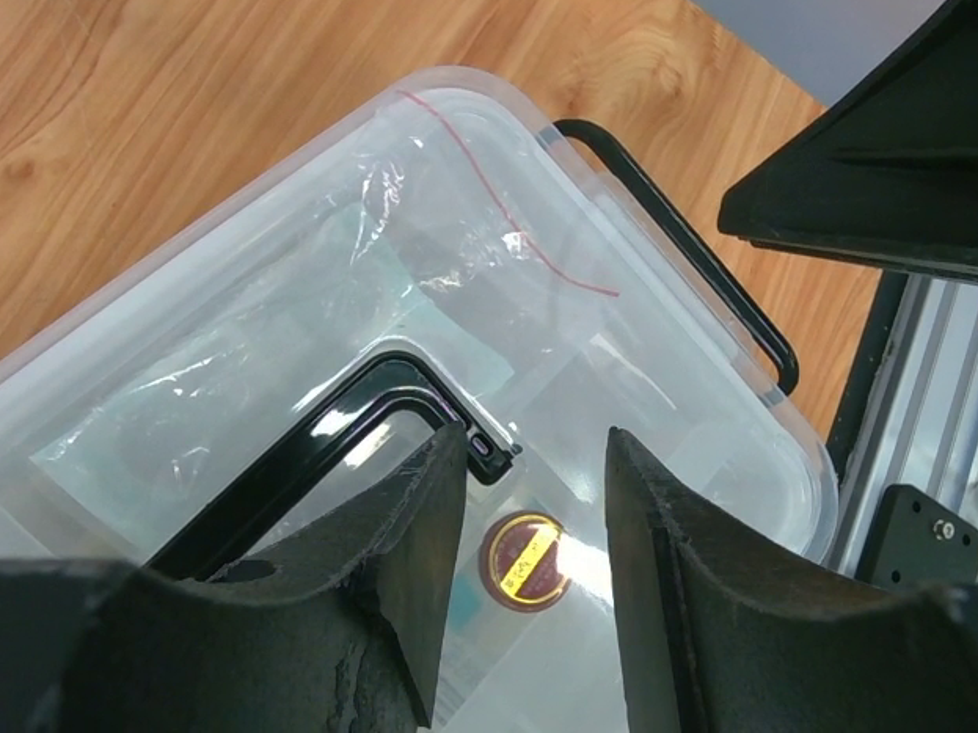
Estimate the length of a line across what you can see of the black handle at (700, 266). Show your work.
Actual size ≈ 17.6 cm
Edges: (575, 119), (798, 381)
Size in the image = √((798 − 575)² + (381 − 119)²) = 344 px
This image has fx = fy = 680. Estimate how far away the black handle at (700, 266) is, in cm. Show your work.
Depth = focal length × actual size ÷ size in the image = 680 × 17.6 ÷ 344 = 34.8 cm
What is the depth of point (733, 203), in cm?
19.1
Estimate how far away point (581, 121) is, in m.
0.332
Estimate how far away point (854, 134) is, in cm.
16.8
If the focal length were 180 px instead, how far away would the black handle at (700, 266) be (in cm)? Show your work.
Depth = focal length × actual size ÷ size in the image = 180 × 17.6 ÷ 344 = 9.2 cm
